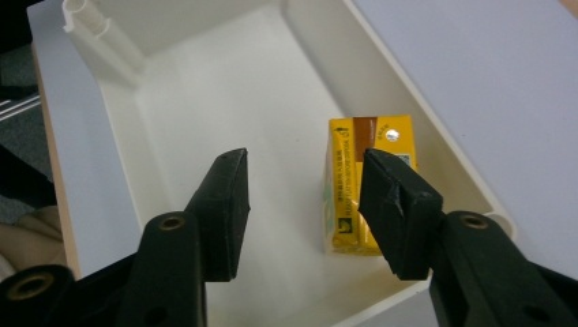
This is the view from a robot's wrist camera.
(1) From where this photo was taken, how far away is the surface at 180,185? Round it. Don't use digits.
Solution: twenty-six centimetres
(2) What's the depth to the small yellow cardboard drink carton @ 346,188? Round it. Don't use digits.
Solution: thirteen centimetres
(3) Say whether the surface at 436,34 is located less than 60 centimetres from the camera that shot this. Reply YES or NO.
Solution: YES
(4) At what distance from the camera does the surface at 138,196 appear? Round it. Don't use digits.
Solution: twenty-three centimetres
